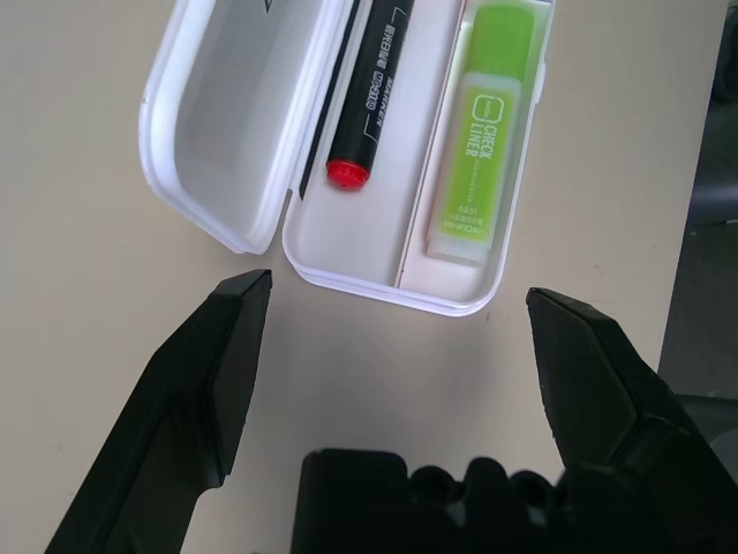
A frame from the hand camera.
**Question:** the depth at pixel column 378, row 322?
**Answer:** 17.5 cm

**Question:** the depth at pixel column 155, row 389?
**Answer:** 7.6 cm

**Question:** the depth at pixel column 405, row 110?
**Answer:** 19.1 cm

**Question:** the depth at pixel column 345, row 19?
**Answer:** 19.2 cm

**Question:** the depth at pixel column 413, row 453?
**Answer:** 16.4 cm

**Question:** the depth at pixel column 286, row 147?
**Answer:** 17.1 cm

